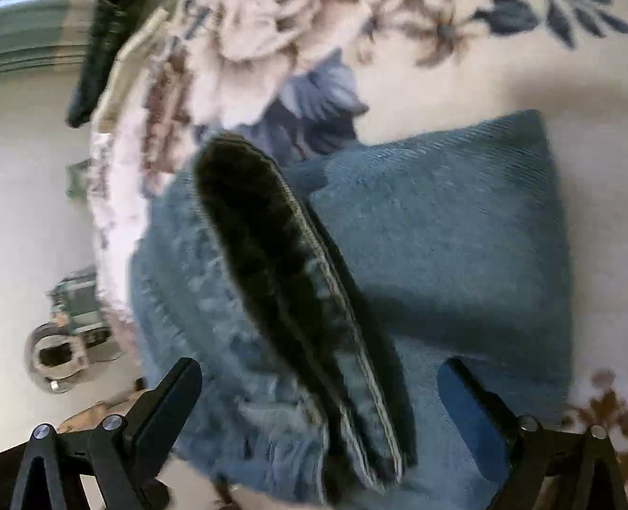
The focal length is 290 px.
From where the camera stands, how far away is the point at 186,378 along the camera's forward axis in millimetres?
89

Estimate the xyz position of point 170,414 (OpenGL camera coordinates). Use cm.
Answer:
(-4.6, -5.0, -7.2)

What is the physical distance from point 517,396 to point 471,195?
83mm

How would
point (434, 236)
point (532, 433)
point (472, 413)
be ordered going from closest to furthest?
point (532, 433) < point (472, 413) < point (434, 236)

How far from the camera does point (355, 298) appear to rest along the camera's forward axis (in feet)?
0.42

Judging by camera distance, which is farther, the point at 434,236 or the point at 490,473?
the point at 434,236

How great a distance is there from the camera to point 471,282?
0.09 meters

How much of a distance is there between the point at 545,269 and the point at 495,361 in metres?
0.04

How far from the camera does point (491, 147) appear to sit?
0.266 feet

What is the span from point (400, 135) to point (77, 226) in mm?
1856

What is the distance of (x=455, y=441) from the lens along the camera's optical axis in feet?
0.33

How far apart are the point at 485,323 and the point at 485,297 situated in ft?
0.03

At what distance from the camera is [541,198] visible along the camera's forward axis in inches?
2.86

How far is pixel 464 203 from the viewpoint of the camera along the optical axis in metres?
0.09

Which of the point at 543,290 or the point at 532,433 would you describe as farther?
the point at 543,290

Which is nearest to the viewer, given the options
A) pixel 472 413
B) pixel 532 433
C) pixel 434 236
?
pixel 532 433

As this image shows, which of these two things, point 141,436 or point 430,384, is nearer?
point 141,436

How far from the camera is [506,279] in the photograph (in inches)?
3.36

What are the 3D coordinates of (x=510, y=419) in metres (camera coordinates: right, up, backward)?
(0.055, -0.045, -0.056)

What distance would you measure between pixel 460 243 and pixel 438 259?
11 mm

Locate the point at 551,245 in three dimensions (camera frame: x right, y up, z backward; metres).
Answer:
(0.081, 0.005, -0.073)

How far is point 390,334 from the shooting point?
0.390 ft

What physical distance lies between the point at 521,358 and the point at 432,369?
0.04 meters
